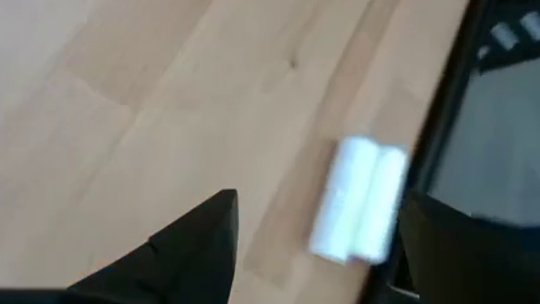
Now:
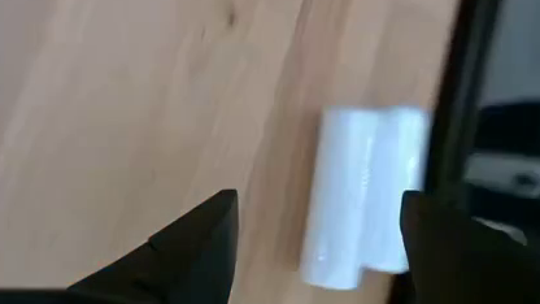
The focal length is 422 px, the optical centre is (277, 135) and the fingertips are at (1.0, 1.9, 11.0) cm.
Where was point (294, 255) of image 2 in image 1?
[305, 232]
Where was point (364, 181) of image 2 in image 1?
[361, 189]
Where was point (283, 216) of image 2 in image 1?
[302, 204]
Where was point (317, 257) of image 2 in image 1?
[321, 236]
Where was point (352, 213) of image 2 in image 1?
[350, 211]
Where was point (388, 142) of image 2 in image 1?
[380, 169]
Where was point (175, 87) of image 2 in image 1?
[252, 97]
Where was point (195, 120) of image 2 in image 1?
[260, 122]
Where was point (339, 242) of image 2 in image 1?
[338, 228]
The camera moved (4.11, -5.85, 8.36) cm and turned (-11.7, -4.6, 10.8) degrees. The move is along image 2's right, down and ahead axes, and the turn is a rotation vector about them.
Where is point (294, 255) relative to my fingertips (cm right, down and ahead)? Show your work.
Same point in image 1: (305, 232)
Lens distortion: small
With the camera's turn undone = (305, 232) rotated by (11.7, 4.6, -10.8) degrees = (348, 135)
Parallax in y = 135 - 255 = -120 px
Pixels from centre = 135 - 135 = 0 px
Depth = (focal length * move down - pixels from centre * move ahead) / parallax = (422 * (-5.85) - 0 * 8.36) / (-120) = (-2468.7 - 0) / (-120) = -2468.7 / (-120) = 20.6 cm
Right of the camera = (x - centre x) * depth / focal length = (294 - 277) * 20.6 / 422 = 0.8 cm
Down from the camera = (y - centre y) * depth / focal length = (255 - 135) * 20.6 / 422 = 5.9 cm
From the fingertips = (right, down, depth) - fingertips = (0.8, 5.9, 20.6) - (1.0, 1.9, 11.0) = (-0.2, 4.0, 9.6) cm
Between the fingers? no
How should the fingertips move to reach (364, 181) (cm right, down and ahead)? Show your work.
Same point in image 1: (361, 189)
Lens distortion: small
With the camera's turn undone = (361, 189) rotated by (11.7, 4.6, -10.8) degrees = (397, 83)
Parallax in y = 83 - 181 = -98 px
Pixels from centre = 83 - 135 = -52 px
Depth = (focal length * move down - pixels from centre * move ahead) / parallax = (422 * (-5.85) - (-52) * 8.36) / (-98) = (-2468.7 - (-434.72)) / (-98) = -2033.98 / (-98) = 20.8 cm
Right of the camera = (x - centre x) * depth / focal length = (364 - 277) * 20.8 / 422 = 4.3 cm
Down from the camera = (y - centre y) * depth / focal length = (181 - 135) * 20.8 / 422 = 2.3 cm
From the fingertips = (right, down, depth) - fingertips = (4.3, 2.3, 20.8) - (1.0, 1.9, 11.0) = (3.3, 0.4, 9.8) cm
Between the fingers? no
